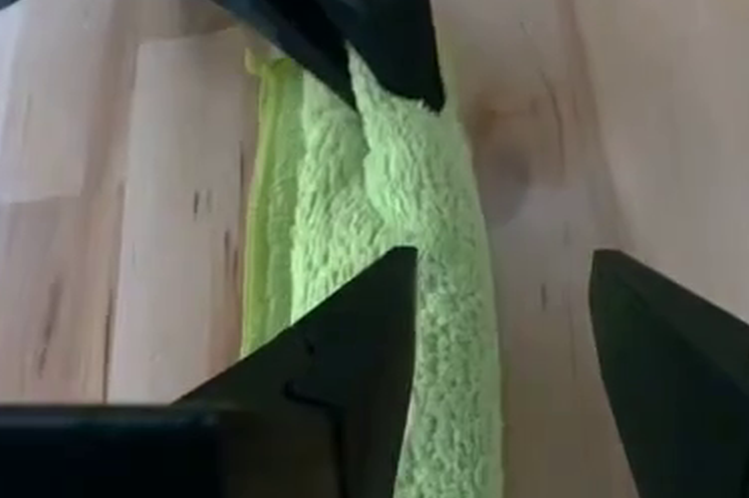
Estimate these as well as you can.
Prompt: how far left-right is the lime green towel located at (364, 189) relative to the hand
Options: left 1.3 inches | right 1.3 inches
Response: left 1.3 inches

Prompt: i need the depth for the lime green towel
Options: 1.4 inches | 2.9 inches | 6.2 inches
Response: 6.2 inches

